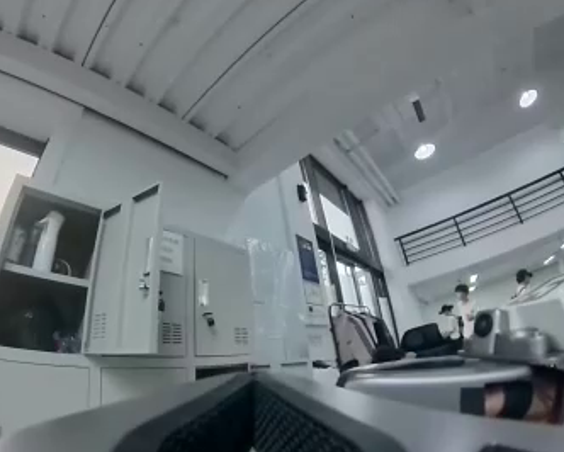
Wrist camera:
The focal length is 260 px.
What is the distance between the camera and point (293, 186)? 283.1cm
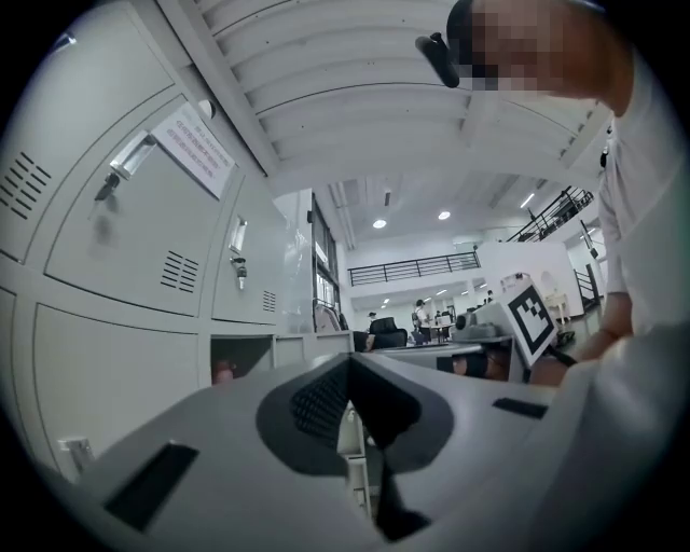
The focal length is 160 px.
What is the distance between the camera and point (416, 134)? 106.4cm
